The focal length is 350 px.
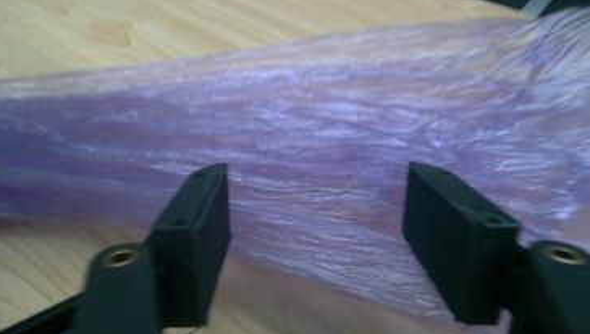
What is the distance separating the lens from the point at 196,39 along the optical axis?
0.219 metres

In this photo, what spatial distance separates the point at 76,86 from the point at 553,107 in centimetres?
25.1

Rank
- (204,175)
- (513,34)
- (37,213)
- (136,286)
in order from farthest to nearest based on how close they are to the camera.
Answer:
1. (513,34)
2. (37,213)
3. (204,175)
4. (136,286)

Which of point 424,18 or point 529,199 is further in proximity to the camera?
point 424,18

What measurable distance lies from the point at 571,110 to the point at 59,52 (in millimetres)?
290

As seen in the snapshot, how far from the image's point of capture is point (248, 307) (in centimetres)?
12.5

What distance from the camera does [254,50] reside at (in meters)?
0.209

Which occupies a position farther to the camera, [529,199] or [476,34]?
[476,34]

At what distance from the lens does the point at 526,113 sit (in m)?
0.176

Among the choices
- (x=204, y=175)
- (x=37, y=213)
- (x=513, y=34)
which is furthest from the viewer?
(x=513, y=34)

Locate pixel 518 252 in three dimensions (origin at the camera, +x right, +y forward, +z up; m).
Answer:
(0.044, 0.071, -0.017)

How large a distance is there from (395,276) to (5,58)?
25.3 cm

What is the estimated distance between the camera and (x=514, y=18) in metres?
0.228

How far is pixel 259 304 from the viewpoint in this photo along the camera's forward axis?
0.125 m

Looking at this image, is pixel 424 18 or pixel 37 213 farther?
pixel 424 18

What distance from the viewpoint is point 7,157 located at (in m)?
0.160

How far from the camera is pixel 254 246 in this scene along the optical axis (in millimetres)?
124

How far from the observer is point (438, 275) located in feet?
0.274

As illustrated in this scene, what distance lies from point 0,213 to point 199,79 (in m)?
0.109

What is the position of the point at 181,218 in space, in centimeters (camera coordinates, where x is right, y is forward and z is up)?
(-2.3, 7.2, -1.1)

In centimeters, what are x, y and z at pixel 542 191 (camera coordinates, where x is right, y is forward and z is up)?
(9.8, 14.1, -1.0)

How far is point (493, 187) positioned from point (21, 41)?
0.283m

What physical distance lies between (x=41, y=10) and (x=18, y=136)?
13.1cm
